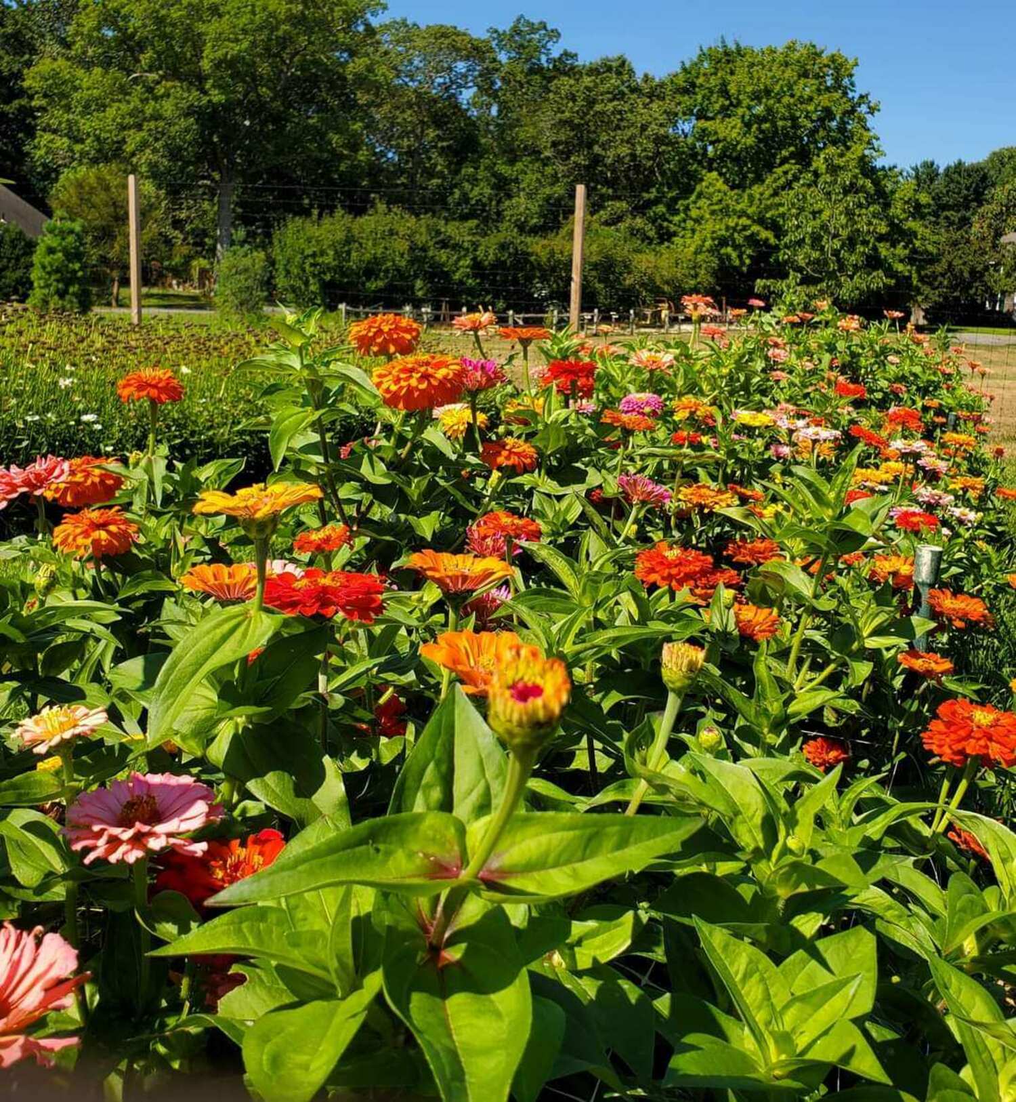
If I'm looking through this camera, how far away is the pink zinnia seen at (141, 818)?
A: 40.3 cm
B: 219.0 cm
C: 124.6 cm
D: 70.9 cm
Answer: D
How far apart, point to point, are the green stem seen at (142, 928) and the large green leaf seen at (364, 860)?
A: 18.6 cm
B: 26.5 cm
Answer: A
How big is the large green leaf seen at (364, 860) along its longest side?
A: 5.4 cm
B: 10.3 cm
C: 19.7 cm
D: 2.8 cm
Answer: B
Sanity check: how long is the pink zinnia seen at (141, 818) really?
A: 13.3 cm
B: 7.4 cm
Answer: B
Which is farther from the spot the photo was taken from, the green stem seen at (142, 928) or the large green leaf seen at (364, 860)?
A: the green stem
B: the large green leaf
Answer: A
